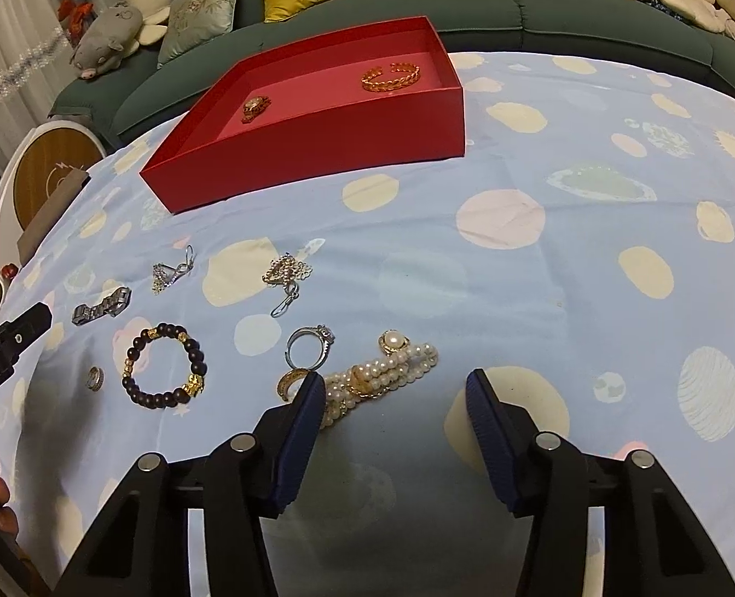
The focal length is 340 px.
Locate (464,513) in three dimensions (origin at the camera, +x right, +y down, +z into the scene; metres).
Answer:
(0.033, 0.077, 0.099)

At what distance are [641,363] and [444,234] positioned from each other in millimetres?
115

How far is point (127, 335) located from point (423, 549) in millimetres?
215

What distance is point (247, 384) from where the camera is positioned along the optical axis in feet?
0.484

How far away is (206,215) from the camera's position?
0.757ft

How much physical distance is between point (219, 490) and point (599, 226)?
194 millimetres

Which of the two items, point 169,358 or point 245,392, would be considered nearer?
point 245,392

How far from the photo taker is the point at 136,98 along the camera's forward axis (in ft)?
2.784

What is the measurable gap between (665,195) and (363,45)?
35.1cm

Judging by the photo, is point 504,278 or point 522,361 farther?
point 504,278

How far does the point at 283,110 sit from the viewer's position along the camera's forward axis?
0.980 feet

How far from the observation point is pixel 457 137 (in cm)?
18.3

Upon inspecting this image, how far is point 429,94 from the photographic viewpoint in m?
0.160

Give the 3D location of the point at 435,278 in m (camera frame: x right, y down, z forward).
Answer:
(0.032, -0.009, 0.154)

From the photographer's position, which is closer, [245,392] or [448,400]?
[448,400]

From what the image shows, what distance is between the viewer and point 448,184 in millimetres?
185

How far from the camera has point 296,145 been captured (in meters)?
0.194

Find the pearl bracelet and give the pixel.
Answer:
(382, 377)
